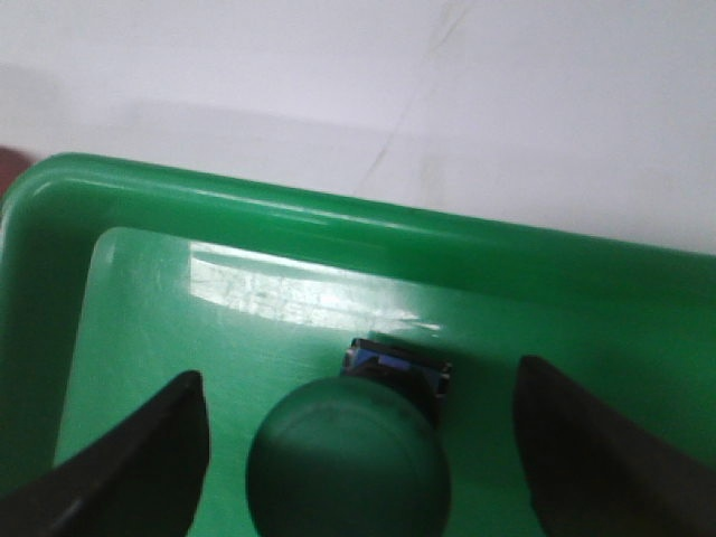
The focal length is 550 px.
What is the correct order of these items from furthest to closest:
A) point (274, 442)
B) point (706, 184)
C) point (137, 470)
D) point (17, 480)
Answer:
1. point (17, 480)
2. point (706, 184)
3. point (274, 442)
4. point (137, 470)

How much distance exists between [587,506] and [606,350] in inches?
3.64

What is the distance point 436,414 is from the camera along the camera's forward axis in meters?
0.168

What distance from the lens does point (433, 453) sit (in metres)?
0.101

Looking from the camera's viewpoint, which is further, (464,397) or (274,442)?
(464,397)

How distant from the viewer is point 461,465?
174 mm

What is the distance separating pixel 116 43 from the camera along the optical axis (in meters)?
0.204

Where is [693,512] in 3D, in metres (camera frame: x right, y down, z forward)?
(0.038, 0.029, 0.063)

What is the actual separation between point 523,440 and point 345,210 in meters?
0.077

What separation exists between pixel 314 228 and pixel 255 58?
0.072 meters

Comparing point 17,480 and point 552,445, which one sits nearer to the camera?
point 552,445

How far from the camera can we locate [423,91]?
0.182 metres

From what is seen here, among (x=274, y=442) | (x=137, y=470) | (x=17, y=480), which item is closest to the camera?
(x=137, y=470)

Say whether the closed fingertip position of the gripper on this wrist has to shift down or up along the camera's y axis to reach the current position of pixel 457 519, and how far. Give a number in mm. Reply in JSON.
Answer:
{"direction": "down", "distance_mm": 50}

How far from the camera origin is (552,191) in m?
0.172

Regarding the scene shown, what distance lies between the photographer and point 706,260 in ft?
0.464

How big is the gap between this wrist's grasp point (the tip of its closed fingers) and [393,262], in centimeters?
6.0

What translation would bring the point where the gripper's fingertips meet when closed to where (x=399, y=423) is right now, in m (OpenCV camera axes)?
(0.005, -0.001, -0.016)

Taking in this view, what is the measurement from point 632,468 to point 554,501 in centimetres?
2.9

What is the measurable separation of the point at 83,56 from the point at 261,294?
113mm

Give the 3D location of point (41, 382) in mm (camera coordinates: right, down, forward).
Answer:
(-107, 43, 190)

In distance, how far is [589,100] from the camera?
172 mm

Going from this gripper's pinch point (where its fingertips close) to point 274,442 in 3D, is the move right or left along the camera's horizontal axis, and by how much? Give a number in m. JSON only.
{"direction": "left", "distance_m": 0.018}

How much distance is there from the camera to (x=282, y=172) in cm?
18.9

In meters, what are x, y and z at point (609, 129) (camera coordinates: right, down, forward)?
(0.078, -0.039, 0.170)

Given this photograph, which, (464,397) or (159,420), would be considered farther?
(464,397)
